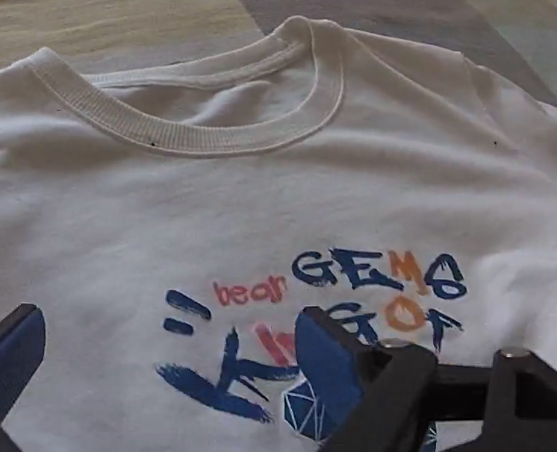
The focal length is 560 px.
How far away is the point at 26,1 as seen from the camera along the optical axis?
0.295 m

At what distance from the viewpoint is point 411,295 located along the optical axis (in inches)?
9.33

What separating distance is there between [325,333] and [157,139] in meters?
0.151

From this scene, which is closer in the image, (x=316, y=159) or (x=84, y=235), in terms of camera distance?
(x=84, y=235)

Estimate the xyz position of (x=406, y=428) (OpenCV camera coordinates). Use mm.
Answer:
(20, 30, 78)

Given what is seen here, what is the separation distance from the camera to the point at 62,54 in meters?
0.274

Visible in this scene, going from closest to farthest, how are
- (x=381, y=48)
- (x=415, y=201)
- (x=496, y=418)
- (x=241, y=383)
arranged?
1. (x=496, y=418)
2. (x=241, y=383)
3. (x=415, y=201)
4. (x=381, y=48)

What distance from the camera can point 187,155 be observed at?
0.819 feet

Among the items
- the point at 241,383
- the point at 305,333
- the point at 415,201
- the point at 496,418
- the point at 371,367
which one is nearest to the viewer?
the point at 496,418

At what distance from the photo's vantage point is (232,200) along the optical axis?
0.242 metres

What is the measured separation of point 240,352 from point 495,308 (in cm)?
12.4

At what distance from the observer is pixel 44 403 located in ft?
0.540

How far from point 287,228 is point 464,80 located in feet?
0.604

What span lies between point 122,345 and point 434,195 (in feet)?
0.568

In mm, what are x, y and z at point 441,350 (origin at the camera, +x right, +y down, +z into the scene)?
(69, 52, 222)

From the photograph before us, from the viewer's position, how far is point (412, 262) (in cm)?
25.0

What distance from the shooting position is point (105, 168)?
9.11 inches

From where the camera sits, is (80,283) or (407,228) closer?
(80,283)

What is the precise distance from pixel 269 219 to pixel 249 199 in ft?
0.044

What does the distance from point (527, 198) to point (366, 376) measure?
0.748 ft

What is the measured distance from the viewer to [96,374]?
17.7 centimetres

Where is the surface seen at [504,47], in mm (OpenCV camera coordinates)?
(197, -144, 427)
